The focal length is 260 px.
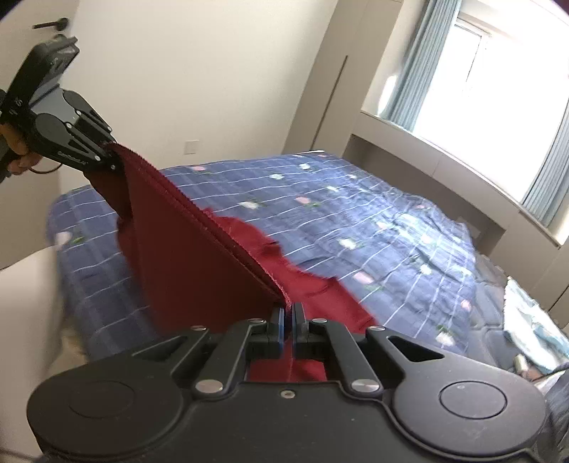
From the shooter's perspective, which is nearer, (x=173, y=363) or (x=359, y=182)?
(x=173, y=363)

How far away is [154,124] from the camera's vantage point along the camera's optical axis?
1.24 metres

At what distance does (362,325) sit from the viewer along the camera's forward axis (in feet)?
1.47

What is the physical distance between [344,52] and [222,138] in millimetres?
1183

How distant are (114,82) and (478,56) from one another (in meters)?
2.79

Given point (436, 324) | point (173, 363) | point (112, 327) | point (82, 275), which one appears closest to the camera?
point (173, 363)

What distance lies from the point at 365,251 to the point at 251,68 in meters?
1.48

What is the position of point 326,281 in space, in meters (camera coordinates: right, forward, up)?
(0.077, 0.527, -0.074)

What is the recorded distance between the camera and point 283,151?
2.24 metres

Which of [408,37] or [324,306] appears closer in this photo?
[324,306]

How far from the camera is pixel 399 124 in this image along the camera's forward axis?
197.2 cm

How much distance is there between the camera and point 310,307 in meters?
0.46

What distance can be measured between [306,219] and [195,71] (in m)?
1.17

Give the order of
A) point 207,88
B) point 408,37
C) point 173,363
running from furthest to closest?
point 408,37, point 207,88, point 173,363

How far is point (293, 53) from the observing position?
5.279ft

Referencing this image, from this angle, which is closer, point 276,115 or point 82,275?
point 82,275

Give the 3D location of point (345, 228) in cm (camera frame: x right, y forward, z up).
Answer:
(17.4, 80.2, 5.2)

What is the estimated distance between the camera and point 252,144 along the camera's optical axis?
193.1 centimetres

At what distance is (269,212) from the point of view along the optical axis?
0.72 meters

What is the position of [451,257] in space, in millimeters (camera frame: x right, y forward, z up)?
(618, 873, -48)

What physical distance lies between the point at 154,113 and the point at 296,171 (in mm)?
895

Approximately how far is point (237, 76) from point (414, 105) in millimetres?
1465

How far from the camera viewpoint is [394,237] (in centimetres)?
83.0
